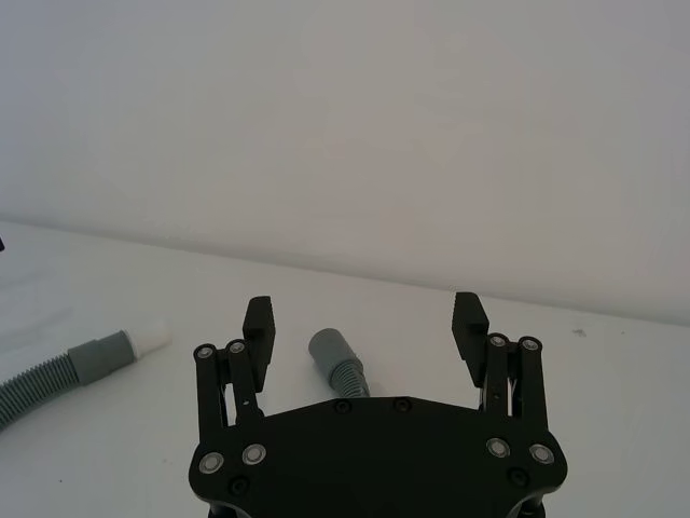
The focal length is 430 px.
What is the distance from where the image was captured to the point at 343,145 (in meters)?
0.384

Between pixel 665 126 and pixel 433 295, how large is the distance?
22.8cm

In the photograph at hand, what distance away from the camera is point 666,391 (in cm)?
32.2

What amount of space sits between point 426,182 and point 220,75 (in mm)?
208

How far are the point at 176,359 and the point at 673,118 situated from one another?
416mm

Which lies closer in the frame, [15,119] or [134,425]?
[134,425]

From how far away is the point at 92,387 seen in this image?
0.298 metres

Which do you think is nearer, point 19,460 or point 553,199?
point 19,460

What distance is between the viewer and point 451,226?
40.1 centimetres

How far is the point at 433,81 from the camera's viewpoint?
0.338 metres

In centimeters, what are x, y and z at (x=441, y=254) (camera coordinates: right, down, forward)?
(9.3, -0.5, 42.0)

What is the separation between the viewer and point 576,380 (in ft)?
1.073

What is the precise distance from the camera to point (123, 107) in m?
0.413

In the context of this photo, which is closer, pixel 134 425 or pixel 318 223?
pixel 134 425

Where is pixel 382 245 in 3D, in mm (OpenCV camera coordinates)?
(36, -13, 432)

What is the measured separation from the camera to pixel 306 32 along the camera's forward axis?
0.342 m

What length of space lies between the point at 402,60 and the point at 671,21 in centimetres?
18.2

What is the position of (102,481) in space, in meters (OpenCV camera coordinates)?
(-0.142, 0.130, 0.244)

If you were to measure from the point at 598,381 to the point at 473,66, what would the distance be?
26.3cm

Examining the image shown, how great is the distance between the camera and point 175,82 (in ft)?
1.279

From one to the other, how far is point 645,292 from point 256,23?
1.373 ft
